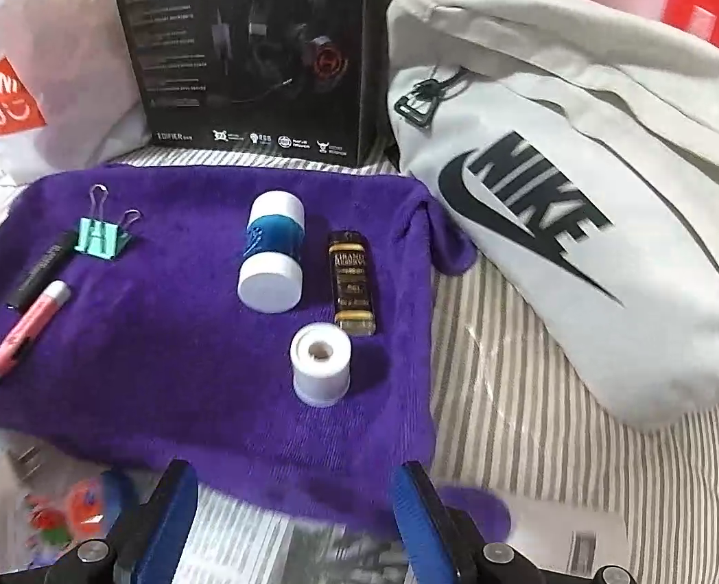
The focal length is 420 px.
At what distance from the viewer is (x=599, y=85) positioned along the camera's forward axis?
19.7 cm

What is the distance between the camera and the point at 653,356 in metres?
0.178

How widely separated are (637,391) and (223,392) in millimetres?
231

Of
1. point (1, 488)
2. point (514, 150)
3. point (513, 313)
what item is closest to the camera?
point (1, 488)

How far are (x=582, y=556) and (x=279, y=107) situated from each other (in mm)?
373

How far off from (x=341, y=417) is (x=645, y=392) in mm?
172

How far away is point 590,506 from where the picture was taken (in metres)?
0.182

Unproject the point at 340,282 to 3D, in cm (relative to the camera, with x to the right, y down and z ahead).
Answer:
(-1.1, -0.6, 25.2)

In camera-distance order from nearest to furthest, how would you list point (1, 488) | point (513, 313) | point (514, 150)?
1. point (1, 488)
2. point (514, 150)
3. point (513, 313)

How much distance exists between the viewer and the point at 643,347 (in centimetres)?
18.2

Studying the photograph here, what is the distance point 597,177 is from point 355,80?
0.192m

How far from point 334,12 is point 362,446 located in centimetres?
28.5

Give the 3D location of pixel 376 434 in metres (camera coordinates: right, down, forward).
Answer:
(0.009, 0.066, 0.190)

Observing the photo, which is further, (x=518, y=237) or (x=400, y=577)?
(x=518, y=237)

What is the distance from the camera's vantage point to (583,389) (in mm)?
234

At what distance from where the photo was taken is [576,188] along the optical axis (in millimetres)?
200

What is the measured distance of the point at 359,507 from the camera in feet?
0.500

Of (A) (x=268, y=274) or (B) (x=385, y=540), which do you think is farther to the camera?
(A) (x=268, y=274)

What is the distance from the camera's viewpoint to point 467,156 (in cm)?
25.7

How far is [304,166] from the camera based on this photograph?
0.361m

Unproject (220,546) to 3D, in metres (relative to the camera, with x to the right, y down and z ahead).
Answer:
(-0.061, 0.116, 0.159)

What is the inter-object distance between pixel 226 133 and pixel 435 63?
7.71 inches
